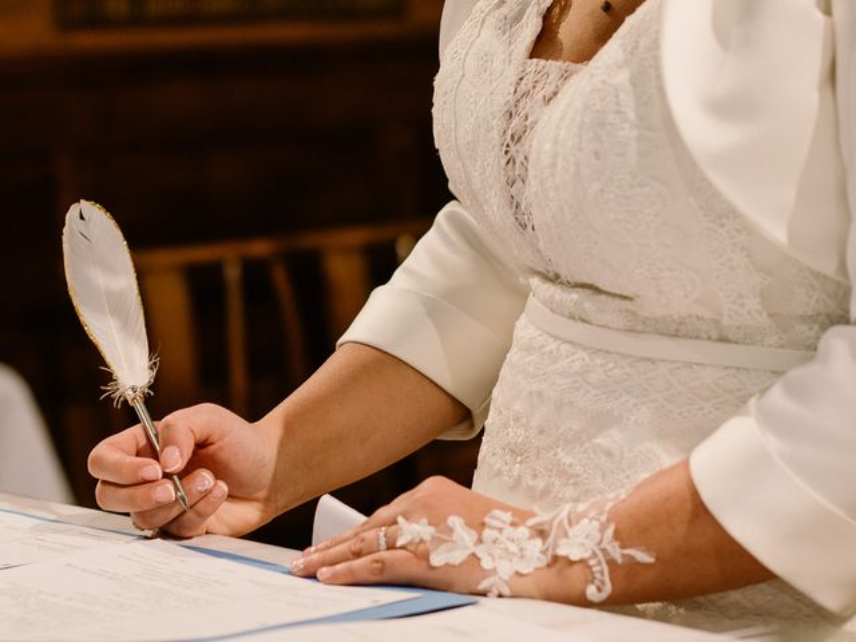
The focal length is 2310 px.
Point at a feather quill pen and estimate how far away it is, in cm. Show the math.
Pixel: (111, 308)
Edge pixels: (76, 203), (186, 508)
Apparent size = sqrt((186 - 76)^2 + (508 - 203)^2) = 324 px
True size: about 22.0 cm
Distance from the camera = focal length * true size / apparent size = 2310 * 22.0 / 324 = 156.9 cm
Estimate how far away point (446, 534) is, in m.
1.35
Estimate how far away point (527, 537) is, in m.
1.35
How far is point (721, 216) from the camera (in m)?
1.38
